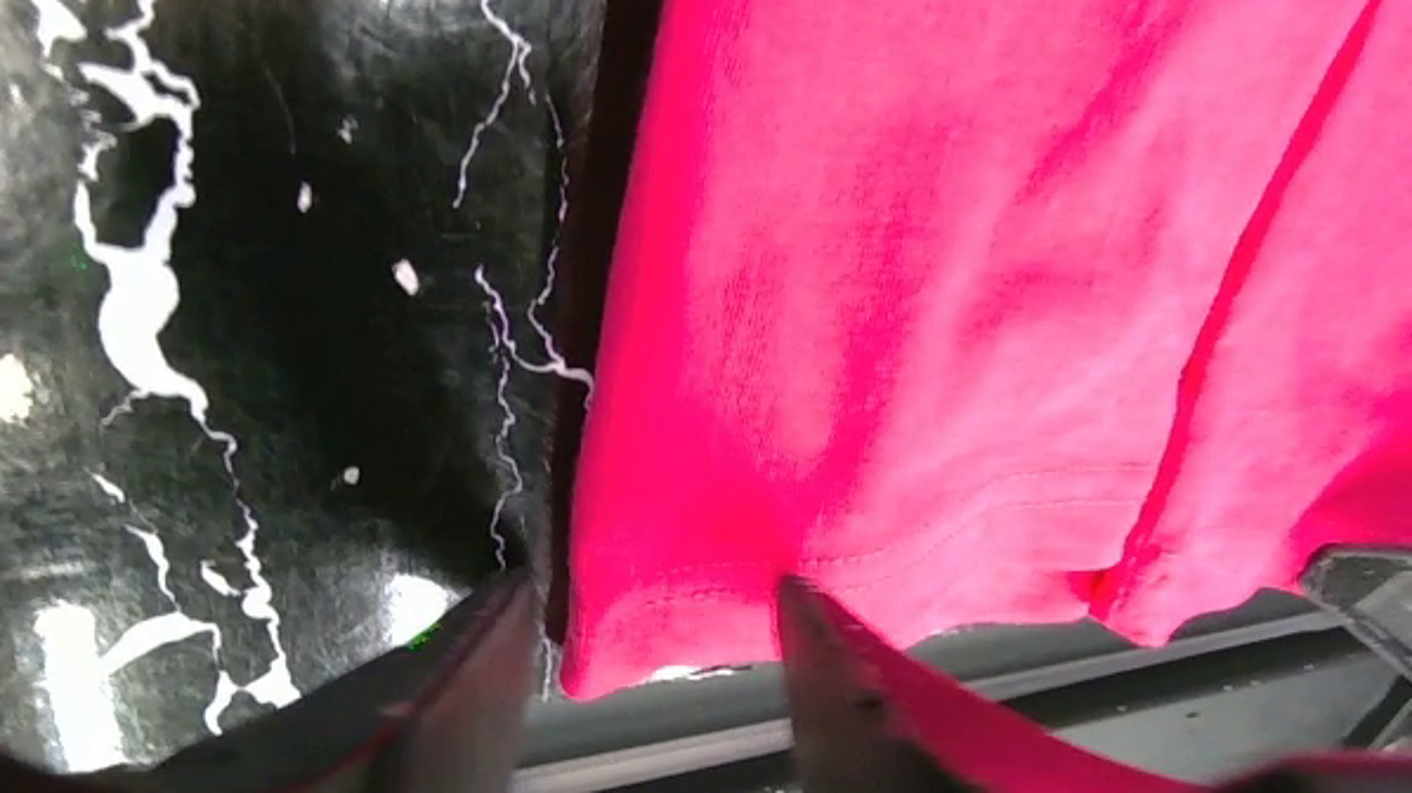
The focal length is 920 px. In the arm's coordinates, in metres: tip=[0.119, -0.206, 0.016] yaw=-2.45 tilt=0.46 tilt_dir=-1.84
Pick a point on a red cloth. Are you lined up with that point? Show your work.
Red cloth: at (1011, 317)
Going straight down, the gripper lands at: (648, 599)
Gap right in the picture ≈ 0.061 m
Gap up in the picture ≈ 0.041 m
Picture right, in the arm's axes = (cos(yaw), sin(yaw)) = (cos(-2.45), sin(-2.45)) = (-0.770, -0.638)
Picture up, in the arm's axes = (-sin(yaw), cos(yaw)) = (0.638, -0.770)
Move = gap right · picture right + gap up · picture up = 0.061 · (-0.770, -0.638) + 0.041 · (0.638, -0.770) = (-0.021, -0.070) m
Goal = tip + move = (0.119, -0.206) + (-0.021, -0.070) = (0.098, -0.276) m
Distance to move = √((-0.021)² + (-0.070)²) = 0.073 m
Lined up (within 0.02 m)? 0.073 ≥ 0.02, so no
